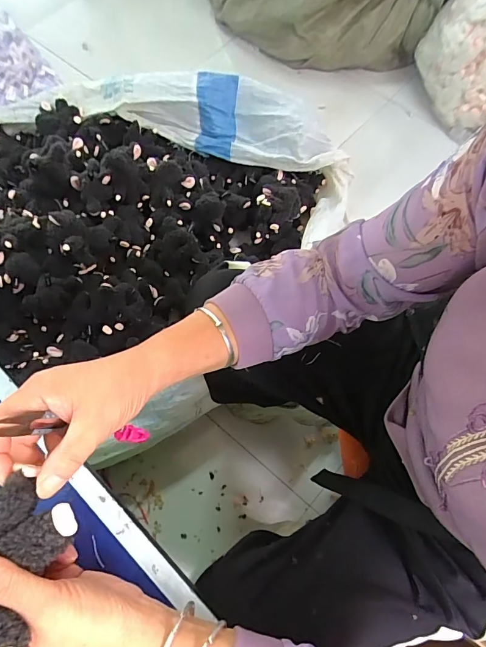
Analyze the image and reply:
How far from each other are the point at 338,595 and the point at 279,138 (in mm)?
1018

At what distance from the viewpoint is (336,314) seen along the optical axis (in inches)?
15.94

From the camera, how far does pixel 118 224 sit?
94.1 cm

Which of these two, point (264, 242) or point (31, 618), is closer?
point (31, 618)

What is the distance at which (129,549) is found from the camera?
0.319 meters

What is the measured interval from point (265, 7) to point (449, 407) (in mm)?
1486

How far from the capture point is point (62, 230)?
0.850 metres

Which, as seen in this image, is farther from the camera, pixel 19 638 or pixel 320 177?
pixel 320 177

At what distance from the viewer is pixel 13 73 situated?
3.709 feet

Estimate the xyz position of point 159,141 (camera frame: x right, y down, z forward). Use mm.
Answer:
(-229, -491, 1126)

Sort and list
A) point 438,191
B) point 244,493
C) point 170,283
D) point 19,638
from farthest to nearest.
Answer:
point 170,283 → point 244,493 → point 438,191 → point 19,638

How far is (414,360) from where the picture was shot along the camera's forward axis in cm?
49.0

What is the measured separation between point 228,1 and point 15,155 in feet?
2.856

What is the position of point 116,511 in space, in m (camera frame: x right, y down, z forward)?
(-0.116, 0.175, 0.333)

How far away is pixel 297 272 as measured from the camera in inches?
15.51

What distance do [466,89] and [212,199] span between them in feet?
2.704

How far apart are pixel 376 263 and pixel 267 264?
10.9cm

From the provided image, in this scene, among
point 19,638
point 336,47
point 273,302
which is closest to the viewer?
point 19,638

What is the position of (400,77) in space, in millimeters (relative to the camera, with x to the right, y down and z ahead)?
(523, -797, 1351)

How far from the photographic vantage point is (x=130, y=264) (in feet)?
3.059

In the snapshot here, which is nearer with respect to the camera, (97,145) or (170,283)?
(170,283)

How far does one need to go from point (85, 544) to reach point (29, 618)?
0.334ft

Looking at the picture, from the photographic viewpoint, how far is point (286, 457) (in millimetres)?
851
